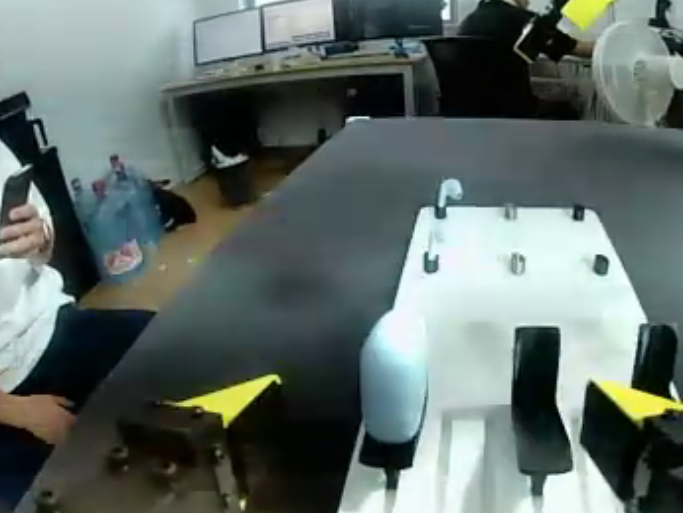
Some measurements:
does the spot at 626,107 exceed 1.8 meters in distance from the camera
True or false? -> false
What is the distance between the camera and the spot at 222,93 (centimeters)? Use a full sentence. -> The spot at 222,93 lies at roughly 285.6 centimeters from the camera.
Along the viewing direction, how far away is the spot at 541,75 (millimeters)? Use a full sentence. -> From where the picture was taken, the spot at 541,75 is about 2046 millimeters away.
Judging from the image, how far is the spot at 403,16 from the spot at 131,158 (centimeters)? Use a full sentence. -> The spot at 403,16 and the spot at 131,158 are 190.6 centimeters apart.
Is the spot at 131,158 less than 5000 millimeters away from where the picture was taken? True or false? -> true
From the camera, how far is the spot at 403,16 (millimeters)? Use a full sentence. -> The spot at 403,16 has a depth from the camera of 2206 millimeters.
